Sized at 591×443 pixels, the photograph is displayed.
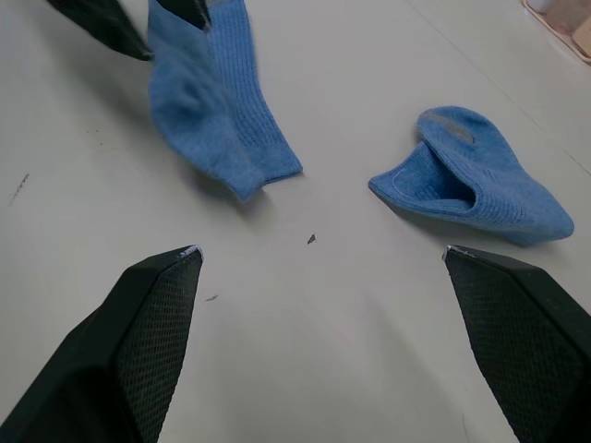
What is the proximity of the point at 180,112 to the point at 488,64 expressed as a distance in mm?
288

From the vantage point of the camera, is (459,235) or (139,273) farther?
(459,235)

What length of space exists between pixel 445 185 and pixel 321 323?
0.117m

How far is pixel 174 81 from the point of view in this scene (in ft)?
0.530

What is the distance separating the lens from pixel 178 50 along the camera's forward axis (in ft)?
0.557

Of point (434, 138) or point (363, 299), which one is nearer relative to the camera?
point (363, 299)

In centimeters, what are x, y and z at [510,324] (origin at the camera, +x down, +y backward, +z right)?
(2.1, -7.2, 4.4)

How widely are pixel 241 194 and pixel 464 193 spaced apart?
13.3 cm

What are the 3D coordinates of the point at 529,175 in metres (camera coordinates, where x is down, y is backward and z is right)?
(-0.032, -0.255, 0.169)

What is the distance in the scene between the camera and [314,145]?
8.92 inches

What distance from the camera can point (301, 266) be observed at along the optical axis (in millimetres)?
186

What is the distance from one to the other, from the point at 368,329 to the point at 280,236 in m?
0.065

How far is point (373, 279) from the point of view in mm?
191

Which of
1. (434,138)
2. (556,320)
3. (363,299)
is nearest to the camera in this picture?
(556,320)

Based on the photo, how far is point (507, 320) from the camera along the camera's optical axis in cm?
7.3

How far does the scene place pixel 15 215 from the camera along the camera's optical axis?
168mm

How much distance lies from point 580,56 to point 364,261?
1.204 ft

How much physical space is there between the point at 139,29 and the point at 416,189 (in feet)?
0.551

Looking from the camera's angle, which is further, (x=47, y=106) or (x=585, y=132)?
(x=585, y=132)

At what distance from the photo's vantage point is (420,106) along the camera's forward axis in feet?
0.872

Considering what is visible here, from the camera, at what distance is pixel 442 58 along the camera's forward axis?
1.004 ft

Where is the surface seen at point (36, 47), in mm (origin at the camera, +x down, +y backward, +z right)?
(-104, -213, -154)

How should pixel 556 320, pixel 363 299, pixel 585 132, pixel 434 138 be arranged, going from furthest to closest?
pixel 585 132 → pixel 434 138 → pixel 363 299 → pixel 556 320
